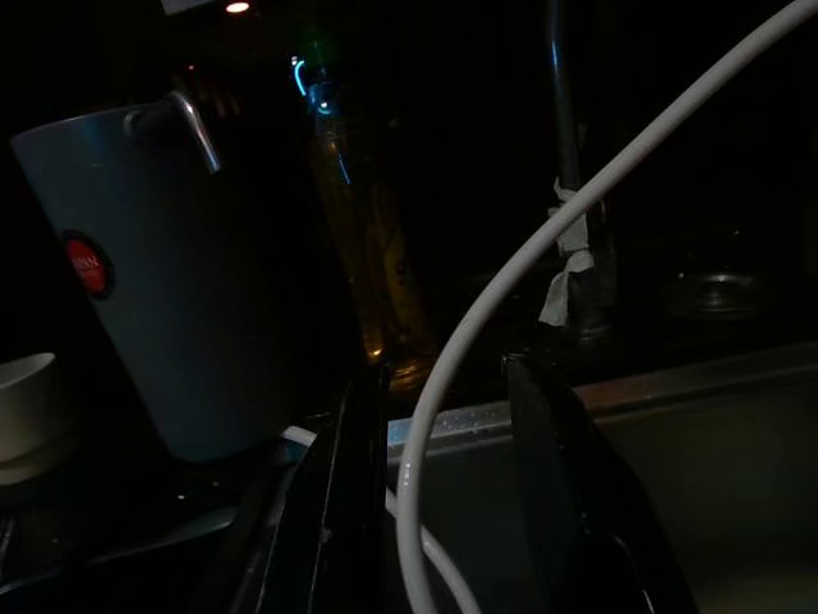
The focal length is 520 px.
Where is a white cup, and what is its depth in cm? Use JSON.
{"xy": [35, 416], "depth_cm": 38.3}
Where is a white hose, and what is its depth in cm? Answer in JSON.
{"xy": [731, 64], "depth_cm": 18.1}
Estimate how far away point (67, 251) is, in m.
0.309
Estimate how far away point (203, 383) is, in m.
0.344
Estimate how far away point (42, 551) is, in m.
0.299
